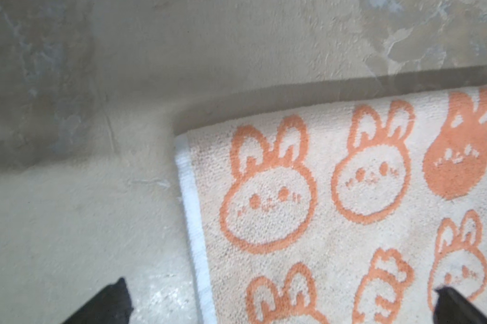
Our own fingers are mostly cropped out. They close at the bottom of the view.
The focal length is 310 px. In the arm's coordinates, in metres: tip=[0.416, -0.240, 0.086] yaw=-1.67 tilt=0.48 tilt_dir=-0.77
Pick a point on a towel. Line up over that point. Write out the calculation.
Towel: pixel (352, 207)
Where the gripper would land: (236, 222)
Gap right in the image ~ 0.066 m
Gap up in the image ~ 0.001 m
Image right, in the arm's axes = (cos(yaw), sin(yaw)) = (cos(-1.67), sin(-1.67)) = (-0.099, -0.995)
Image up, in the arm's axes = (-sin(yaw), cos(yaw)) = (0.995, -0.099)
Move = gap right * image right + gap up * image up = 0.066 * (-0.099, -0.995) + 0.001 * (0.995, -0.099) = (-0.006, -0.066) m
New position = tip + move = (0.416, -0.240) + (-0.006, -0.066) = (0.410, -0.306) m
Distance to move = sqrt((-0.006)**2 + (-0.066)**2) = 0.066 m
Lined up already (within 0.02 m)? 0.066 >= 0.02, so no
